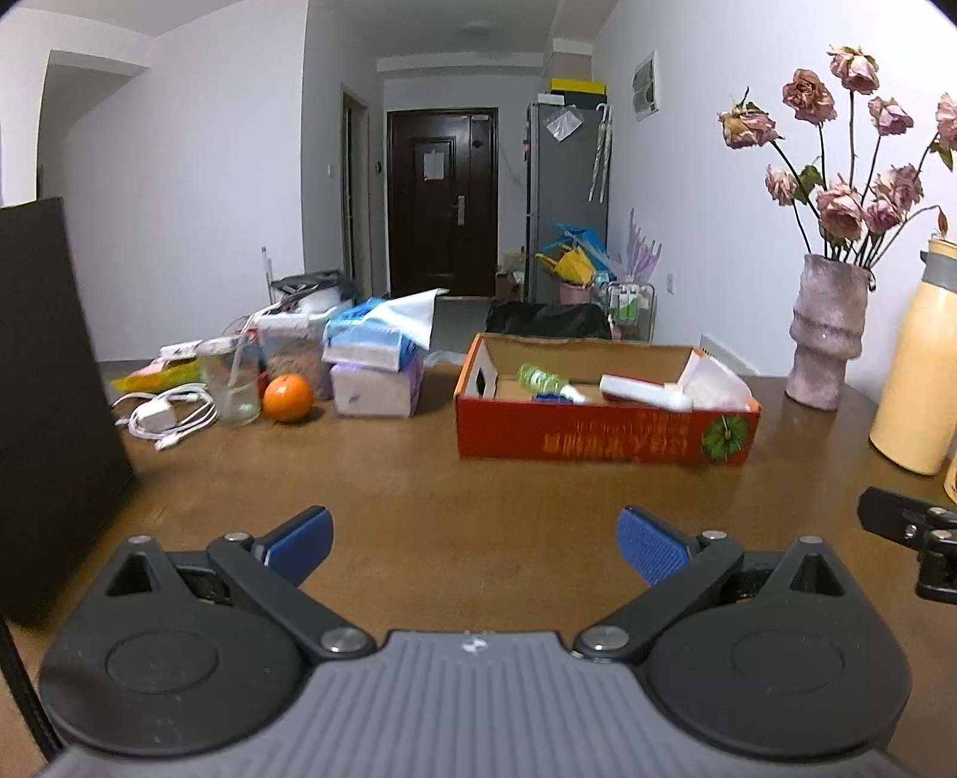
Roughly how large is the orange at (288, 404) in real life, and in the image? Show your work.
Physical size ≈ 6.2 cm
Edges: (288, 373), (288, 424)
Apparent size = 424 - 373 = 51 px
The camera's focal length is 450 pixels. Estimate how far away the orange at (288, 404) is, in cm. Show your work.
Depth = focal length * physical size / apparent size = 450 * 6.2 / 51 = 54.7 cm
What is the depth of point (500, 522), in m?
0.36
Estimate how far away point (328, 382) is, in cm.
57.1
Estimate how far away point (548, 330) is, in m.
1.63
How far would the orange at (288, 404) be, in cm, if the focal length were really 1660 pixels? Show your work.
Depth = focal length * physical size / apparent size = 1660 * 6.2 / 51 = 201.8 cm
